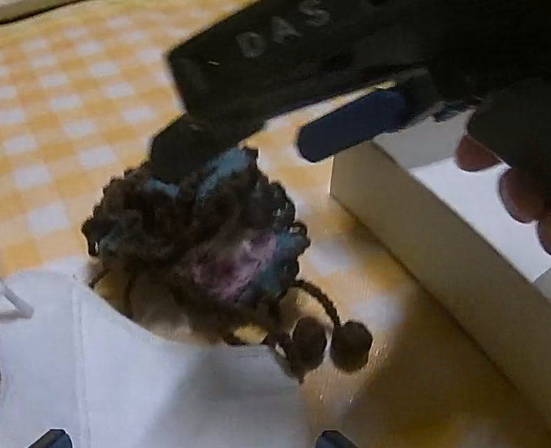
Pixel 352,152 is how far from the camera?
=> 0.258 m.
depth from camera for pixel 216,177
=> 0.203 m.
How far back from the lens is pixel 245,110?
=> 0.123 m.
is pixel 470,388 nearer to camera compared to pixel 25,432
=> No.
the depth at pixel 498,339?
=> 0.203 m.
